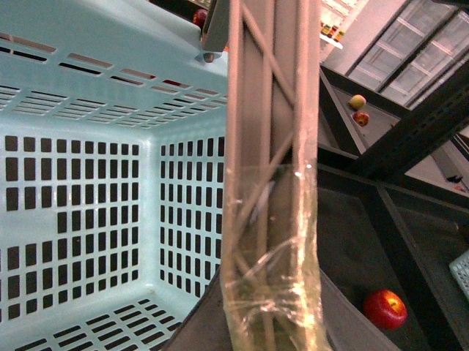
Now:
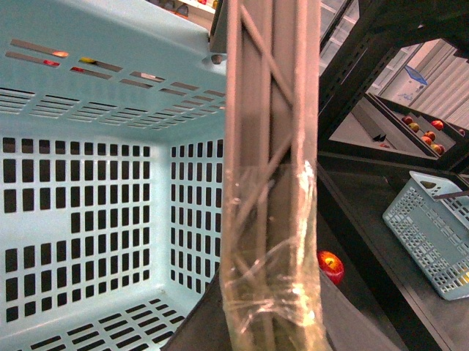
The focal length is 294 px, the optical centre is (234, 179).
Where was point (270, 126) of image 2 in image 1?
moved
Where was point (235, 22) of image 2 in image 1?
moved
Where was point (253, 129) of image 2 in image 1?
moved
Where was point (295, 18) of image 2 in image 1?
moved
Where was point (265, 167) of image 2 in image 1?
moved
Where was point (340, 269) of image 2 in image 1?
[403, 313]
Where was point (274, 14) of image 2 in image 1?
moved
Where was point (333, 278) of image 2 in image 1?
[393, 321]
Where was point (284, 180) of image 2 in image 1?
moved
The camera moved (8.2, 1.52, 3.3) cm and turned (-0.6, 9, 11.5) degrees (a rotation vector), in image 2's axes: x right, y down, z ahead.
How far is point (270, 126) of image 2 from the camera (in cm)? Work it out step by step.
Same point in image 1: it moved, so can't triangulate
Depth ≈ 7.3 cm
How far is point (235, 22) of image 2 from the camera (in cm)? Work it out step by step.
Same point in image 1: it moved, so can't triangulate
Depth ≈ 7.2 cm
